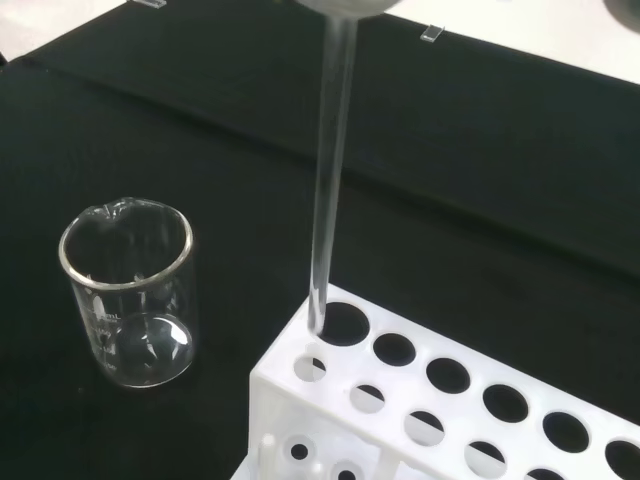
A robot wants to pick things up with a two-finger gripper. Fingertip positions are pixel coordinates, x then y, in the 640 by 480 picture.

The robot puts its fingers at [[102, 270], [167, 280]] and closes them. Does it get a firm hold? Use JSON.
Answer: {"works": false, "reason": "too_narrow"}

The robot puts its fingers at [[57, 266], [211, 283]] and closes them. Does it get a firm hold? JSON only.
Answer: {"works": true}

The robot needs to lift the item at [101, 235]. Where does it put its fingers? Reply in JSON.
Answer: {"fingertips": [[47, 292], [212, 260]]}

